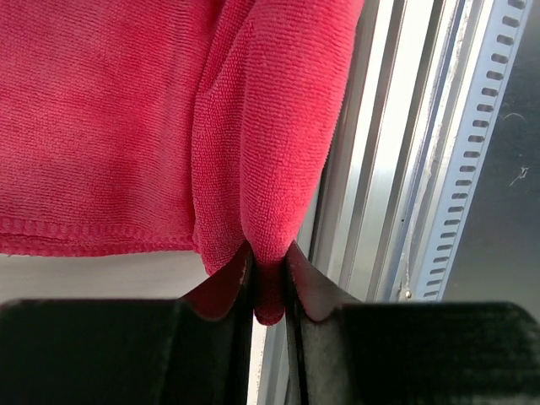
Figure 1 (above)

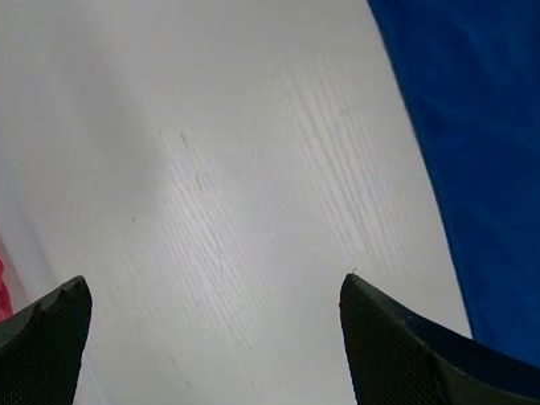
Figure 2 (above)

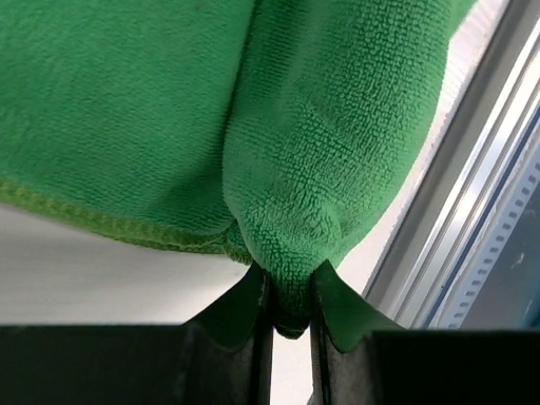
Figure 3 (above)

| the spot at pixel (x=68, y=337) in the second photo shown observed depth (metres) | 0.122 |
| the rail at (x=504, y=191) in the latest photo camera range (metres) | 0.302 |
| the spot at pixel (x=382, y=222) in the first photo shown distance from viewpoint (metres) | 0.233 |
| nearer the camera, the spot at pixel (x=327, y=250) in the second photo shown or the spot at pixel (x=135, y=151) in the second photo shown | spot at pixel (x=135, y=151) in the second photo shown |
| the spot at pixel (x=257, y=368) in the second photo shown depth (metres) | 0.347 |
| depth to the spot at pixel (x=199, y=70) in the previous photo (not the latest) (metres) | 0.305 |
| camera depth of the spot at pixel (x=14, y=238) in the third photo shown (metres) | 0.121 |
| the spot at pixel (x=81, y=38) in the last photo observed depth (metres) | 0.103 |
